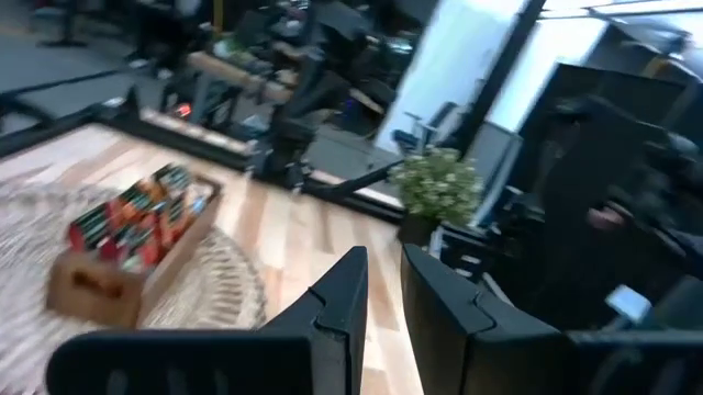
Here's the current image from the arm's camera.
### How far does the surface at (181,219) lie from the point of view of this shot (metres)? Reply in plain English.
Along the camera's viewing axis, the surface at (181,219) is 0.424 metres out.

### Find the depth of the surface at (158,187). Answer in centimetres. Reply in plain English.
The surface at (158,187) sits 42.8 centimetres from the camera.

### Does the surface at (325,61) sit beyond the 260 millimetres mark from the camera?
yes

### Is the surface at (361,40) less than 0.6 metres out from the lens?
yes

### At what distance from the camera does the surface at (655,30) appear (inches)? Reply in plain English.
The surface at (655,30) has a depth from the camera of 118.2 inches.

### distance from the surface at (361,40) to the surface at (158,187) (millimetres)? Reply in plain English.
In the real scene, the surface at (361,40) and the surface at (158,187) are separated by 307 millimetres, point to point.

